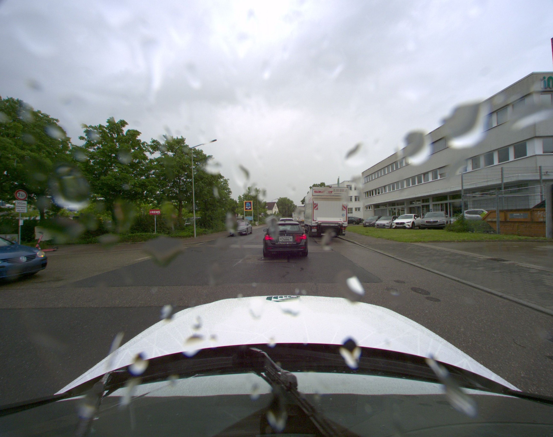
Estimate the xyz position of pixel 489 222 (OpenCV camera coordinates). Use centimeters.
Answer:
(1268, 33, 1252)

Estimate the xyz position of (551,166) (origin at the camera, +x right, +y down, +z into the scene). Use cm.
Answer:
(2182, -402, 1665)

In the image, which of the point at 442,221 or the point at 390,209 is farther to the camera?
the point at 390,209

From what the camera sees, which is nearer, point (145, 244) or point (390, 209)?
point (145, 244)

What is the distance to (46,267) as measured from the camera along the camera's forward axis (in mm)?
6246

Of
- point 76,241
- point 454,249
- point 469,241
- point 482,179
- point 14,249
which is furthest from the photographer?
point 482,179

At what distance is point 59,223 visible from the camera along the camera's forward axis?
1632 centimetres

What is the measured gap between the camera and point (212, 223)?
24.7m

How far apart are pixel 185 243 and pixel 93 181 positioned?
8430 millimetres

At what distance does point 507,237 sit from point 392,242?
470cm

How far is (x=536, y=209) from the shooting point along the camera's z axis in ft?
33.9

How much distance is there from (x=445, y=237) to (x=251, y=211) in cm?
5023

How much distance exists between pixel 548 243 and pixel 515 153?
15157 millimetres

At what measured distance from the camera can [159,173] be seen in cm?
1790

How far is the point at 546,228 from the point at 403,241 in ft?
18.5

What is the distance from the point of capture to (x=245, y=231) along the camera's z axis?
72.0 ft

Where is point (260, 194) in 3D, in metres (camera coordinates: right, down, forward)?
(-6.30, -6.94, 64.91)

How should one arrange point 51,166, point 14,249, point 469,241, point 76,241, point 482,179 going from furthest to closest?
point 482,179
point 76,241
point 51,166
point 469,241
point 14,249

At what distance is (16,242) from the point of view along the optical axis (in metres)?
6.50

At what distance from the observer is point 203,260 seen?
7850 millimetres

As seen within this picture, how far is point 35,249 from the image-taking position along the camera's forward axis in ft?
19.2

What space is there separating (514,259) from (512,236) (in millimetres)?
4805

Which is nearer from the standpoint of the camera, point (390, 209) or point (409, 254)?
point (409, 254)
